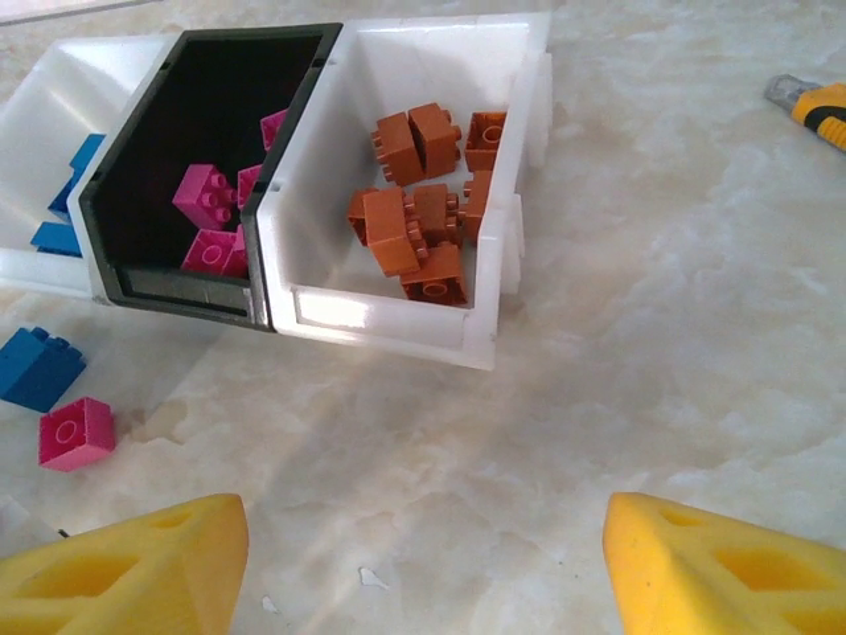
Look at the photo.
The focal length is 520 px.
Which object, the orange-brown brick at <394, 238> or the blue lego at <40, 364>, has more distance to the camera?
The blue lego is deeper.

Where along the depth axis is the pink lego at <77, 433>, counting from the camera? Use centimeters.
I'd estimate 29 cm.

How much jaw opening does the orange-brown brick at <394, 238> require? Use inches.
Looks like 1 in.

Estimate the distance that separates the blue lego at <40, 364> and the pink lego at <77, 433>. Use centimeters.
About 6 cm.

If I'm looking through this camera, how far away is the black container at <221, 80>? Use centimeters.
The black container at <221, 80> sits about 35 cm away.

